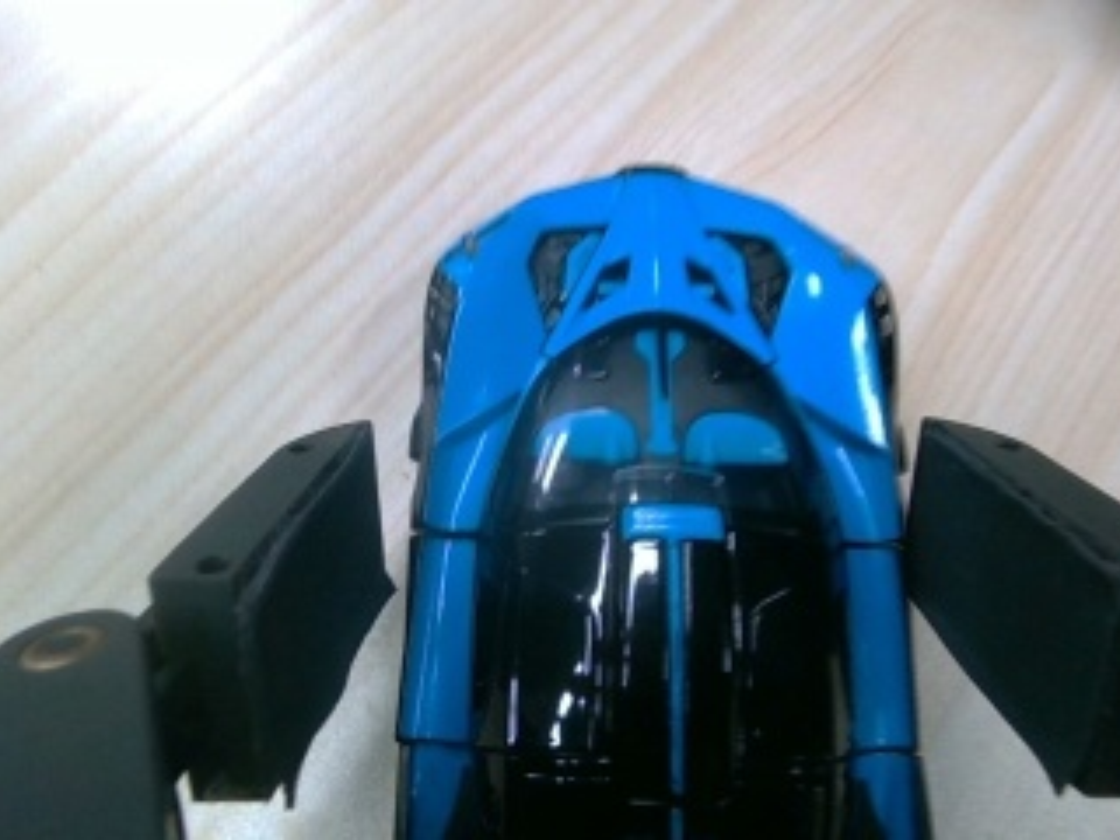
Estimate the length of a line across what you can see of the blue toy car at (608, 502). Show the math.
Actual span ~ 5.5 cm
Edge pixels: (414, 502), (897, 502)
Span in pixels = 897 - 414 = 483 px
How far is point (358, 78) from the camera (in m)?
0.150
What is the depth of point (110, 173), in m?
0.142
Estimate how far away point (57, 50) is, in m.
0.151
